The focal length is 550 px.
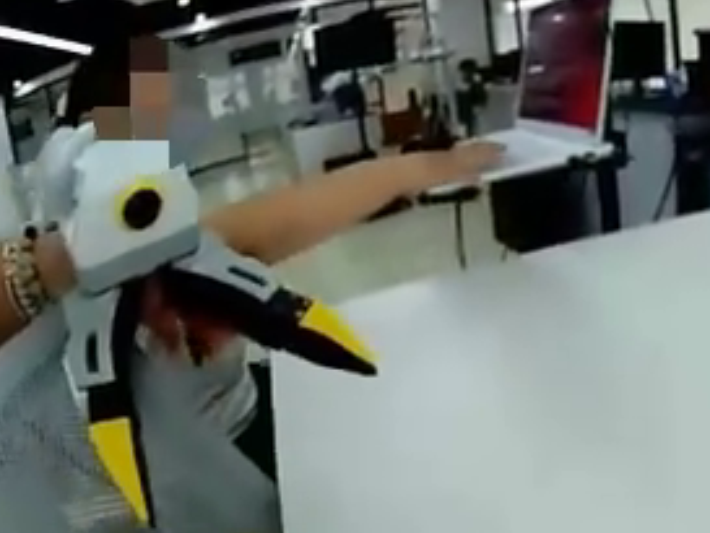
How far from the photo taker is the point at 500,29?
4396 millimetres

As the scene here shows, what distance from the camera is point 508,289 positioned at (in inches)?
23.45

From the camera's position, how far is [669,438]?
1.027 ft

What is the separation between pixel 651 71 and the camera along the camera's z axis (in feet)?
7.49

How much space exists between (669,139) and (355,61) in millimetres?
2076

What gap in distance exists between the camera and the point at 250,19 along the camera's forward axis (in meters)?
4.84

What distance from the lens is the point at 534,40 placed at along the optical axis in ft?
2.91

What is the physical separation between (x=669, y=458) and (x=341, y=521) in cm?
21.6

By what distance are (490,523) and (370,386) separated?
0.19 m

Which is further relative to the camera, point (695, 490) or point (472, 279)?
point (472, 279)

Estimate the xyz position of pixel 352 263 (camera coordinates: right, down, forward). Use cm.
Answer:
(-1.5, -1.3, 290.4)

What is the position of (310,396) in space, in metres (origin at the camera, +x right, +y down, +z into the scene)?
(-0.042, 0.112, 0.474)

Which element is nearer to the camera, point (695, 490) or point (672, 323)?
point (695, 490)

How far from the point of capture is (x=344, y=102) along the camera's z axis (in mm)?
3713

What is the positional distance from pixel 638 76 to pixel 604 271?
7.265 feet

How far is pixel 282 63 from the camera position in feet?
15.06

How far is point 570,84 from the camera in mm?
730

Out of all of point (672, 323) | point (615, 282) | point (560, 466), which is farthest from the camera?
point (615, 282)

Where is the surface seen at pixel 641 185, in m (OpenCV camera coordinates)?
(1.096, -0.326, 1.918)

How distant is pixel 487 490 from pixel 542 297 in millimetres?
290

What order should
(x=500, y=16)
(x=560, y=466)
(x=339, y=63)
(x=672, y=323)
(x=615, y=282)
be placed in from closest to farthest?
(x=560, y=466) < (x=672, y=323) < (x=615, y=282) < (x=339, y=63) < (x=500, y=16)

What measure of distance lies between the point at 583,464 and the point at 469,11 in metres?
4.99

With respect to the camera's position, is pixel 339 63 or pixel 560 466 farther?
pixel 339 63
